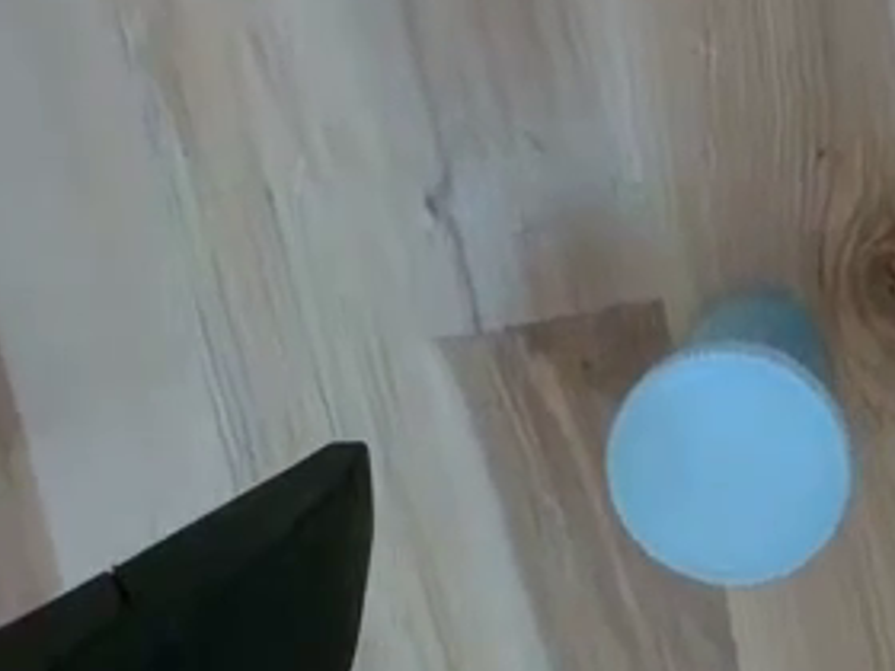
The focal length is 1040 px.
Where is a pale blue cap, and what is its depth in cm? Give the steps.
Position in the image: (727, 464)
Opposite edges: (719, 347), (740, 586)
Span in pixels = √((740 − 719)² + (586 − 347)²) = 240 px
Actual span ≈ 2.6 cm
Distance from the camera = focal length × actual span ÷ span in pixels = 1040 × 2.6 ÷ 240 = 11.3 cm
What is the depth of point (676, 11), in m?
0.165
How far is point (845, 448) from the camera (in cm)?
10.8
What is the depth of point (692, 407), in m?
0.111
